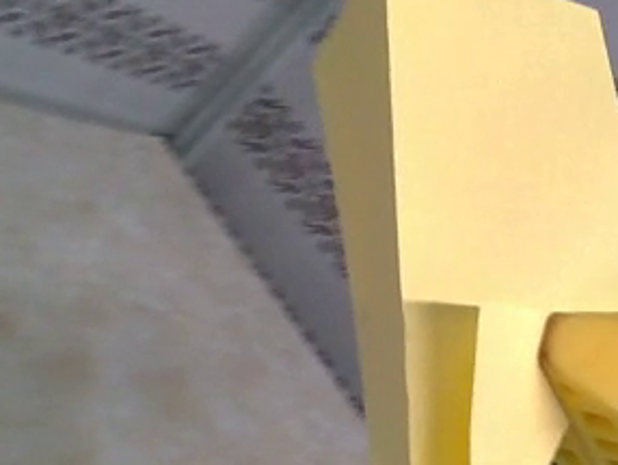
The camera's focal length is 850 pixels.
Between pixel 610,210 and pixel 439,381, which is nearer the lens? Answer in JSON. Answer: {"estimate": "pixel 439,381"}
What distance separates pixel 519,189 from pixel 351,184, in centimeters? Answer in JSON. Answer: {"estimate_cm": 4.6}
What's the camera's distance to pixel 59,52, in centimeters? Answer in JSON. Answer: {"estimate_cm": 79.1}
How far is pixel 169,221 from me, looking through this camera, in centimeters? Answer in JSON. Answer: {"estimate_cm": 78.6}
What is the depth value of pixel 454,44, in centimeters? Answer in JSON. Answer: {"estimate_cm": 22.3}
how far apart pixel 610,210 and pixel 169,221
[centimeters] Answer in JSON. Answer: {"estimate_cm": 57.9}
